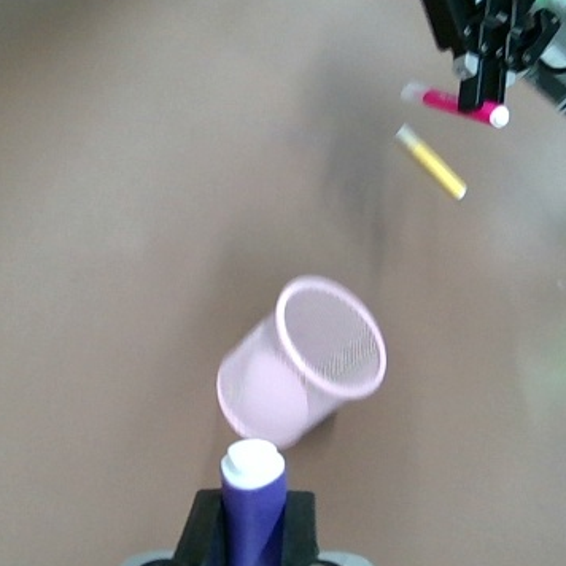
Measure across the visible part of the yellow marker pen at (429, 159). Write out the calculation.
Actual size ≈ 13.6 cm
Edge pixels: (399, 129), (464, 195)
Size in the image = √((464 − 399)² + (195 − 129)²) = 93 px
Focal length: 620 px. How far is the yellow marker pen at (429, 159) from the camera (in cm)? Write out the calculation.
Depth = focal length × actual size / size in the image = 620 × 13.6 / 93 = 90.7 cm
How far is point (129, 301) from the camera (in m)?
0.47
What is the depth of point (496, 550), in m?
0.53
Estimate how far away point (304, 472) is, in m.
0.47
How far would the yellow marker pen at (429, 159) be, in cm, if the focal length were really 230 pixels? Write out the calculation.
Depth = focal length × actual size / size in the image = 230 × 13.6 / 93 = 33.6 cm
